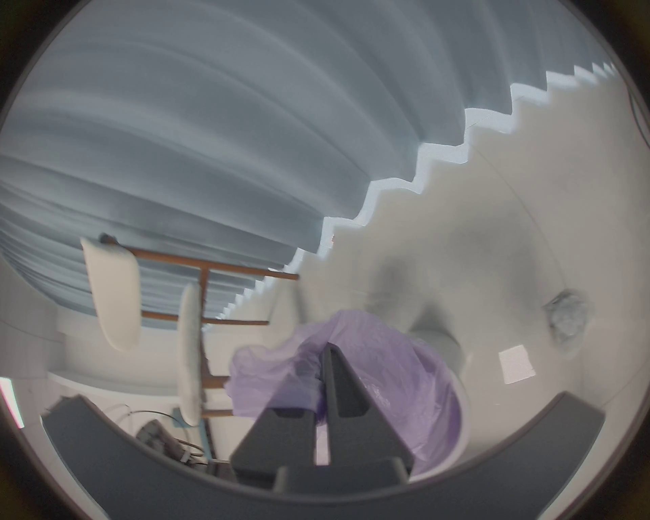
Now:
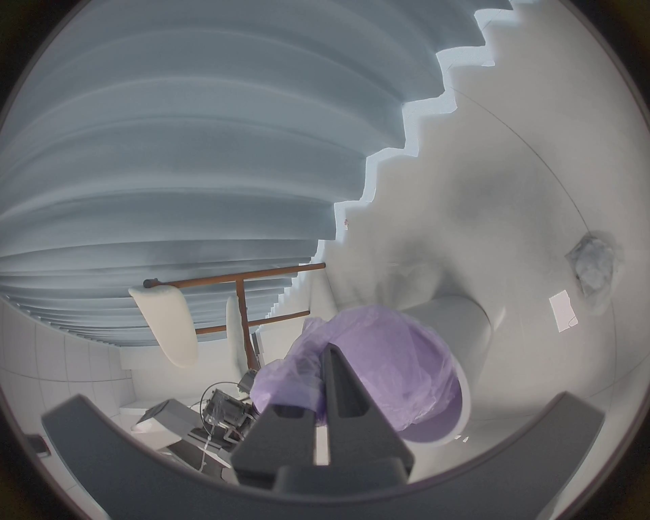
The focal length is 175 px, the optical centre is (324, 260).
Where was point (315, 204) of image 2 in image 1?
[306, 212]
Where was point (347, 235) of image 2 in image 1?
[330, 252]
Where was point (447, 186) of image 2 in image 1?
[444, 227]
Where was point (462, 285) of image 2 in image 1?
[440, 322]
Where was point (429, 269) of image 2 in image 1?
[410, 301]
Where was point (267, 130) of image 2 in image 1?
[291, 119]
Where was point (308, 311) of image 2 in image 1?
[267, 321]
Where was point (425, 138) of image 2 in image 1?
[433, 179]
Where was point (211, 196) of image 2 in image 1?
[206, 166]
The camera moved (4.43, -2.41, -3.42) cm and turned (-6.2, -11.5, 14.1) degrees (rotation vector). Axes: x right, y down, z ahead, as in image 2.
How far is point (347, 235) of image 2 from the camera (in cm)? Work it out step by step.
Same point in image 1: (330, 252)
Lens distortion: small
Corrected for the turn = (330, 252) rotated by (6.2, 11.5, -14.1) degrees = (361, 227)
Disparity in x = 361 − 347 = 14 px
Pixels from centre = 361 − 324 = 37 px
Depth = (focal length × move right − pixels from centre × move ahead) / disparity = (175 × 4.43 − 37 × (-3.42)) / 14 = (775.25 − (-126.54)) / 14 = 901.79 / 14 = 64.4 cm
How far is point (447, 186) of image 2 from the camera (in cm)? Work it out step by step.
Same point in image 1: (444, 227)
Lens distortion: too large to triangulate
Depth by eye ≈ 32.0 cm
